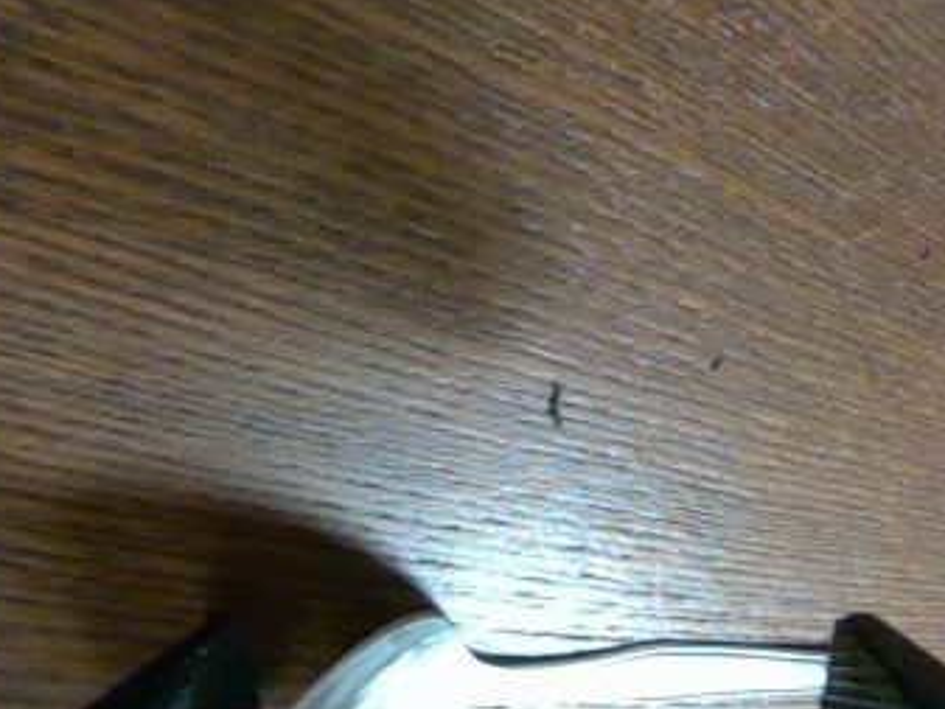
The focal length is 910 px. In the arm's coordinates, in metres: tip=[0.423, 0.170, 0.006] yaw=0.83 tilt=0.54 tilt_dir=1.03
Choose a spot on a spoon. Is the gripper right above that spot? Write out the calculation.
Spoon: at (410, 676)
Going straight down, the gripper lands at: (462, 576)
Gap right in the image ≈ -0.009 m
Gap up in the image ≈ -0.010 m
Image right, in the arm's axes = (cos(yaw), sin(yaw)) = (cos(0.83), sin(0.83)) = (0.675, 0.738)
Image up, in the arm's axes = (-sin(yaw), cos(yaw)) = (-0.738, 0.675)
Move = gap right * image right + gap up * image up = -0.009 * (0.675, 0.738) + (-0.010) * (-0.738, 0.675) = (0.001, -0.013) m
Target = tip + move = (0.423, 0.170) + (0.001, -0.013) = (0.424, 0.157) m
Length of the move = sqrt(0.001^2 + (-0.013)^2) = 0.013 m
Lined up (within 0.02 m)? 0.013 < 0.02, so yes
